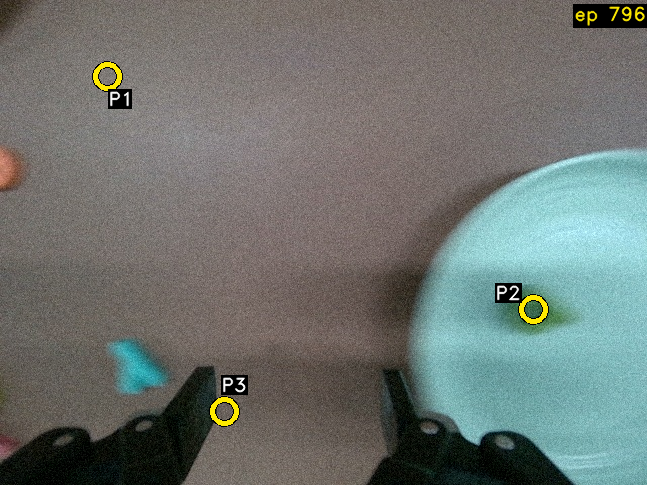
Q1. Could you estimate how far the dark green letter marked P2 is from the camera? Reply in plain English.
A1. The photo places the dark green letter marked P2 at a depth of 220mm.

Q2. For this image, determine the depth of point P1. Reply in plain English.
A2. The distance between the camera and point P1 comes out to 226mm.

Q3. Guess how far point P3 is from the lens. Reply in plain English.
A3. Measured from the camera, point P3 is 240mm away.

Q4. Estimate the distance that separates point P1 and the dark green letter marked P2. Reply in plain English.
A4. Point P1 and the dark green letter marked P2 sit about 280mm from each other.

